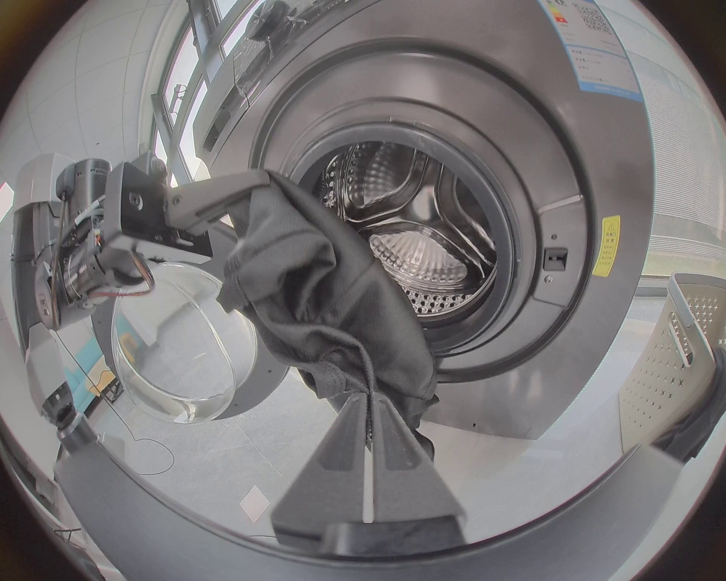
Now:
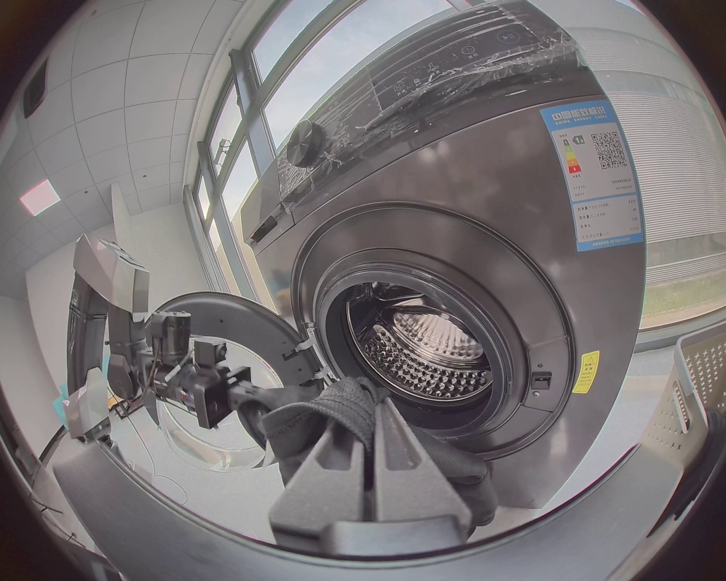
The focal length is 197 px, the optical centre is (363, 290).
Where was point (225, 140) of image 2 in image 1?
[181, 85]
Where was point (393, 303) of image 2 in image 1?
[368, 224]
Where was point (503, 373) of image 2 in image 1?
[511, 247]
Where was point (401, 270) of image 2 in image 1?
[377, 121]
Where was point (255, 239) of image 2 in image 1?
[208, 147]
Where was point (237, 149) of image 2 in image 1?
[194, 91]
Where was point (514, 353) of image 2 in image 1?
[523, 221]
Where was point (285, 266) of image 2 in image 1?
[241, 166]
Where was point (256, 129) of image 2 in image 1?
[214, 65]
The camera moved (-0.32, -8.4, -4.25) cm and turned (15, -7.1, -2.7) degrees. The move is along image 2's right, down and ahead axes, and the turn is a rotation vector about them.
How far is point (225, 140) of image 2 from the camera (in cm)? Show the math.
Match in image 1: (181, 85)
Lens distortion: too large to triangulate
Estimated depth ≈ 146.0 cm
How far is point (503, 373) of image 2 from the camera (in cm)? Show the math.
Match in image 1: (511, 247)
Lens distortion: too large to triangulate
Estimated depth ≈ 17.9 cm
